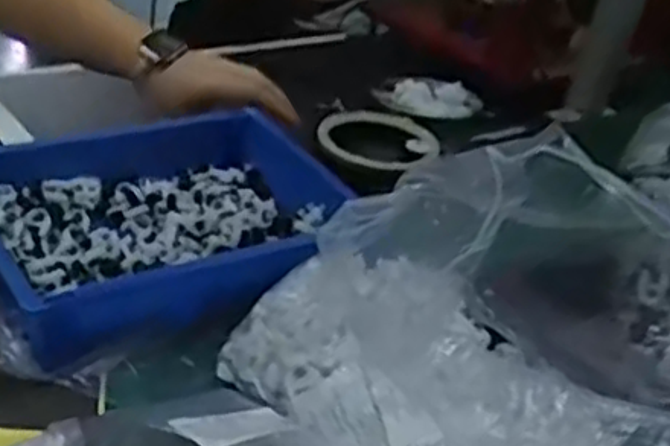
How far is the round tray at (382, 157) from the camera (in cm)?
92.7
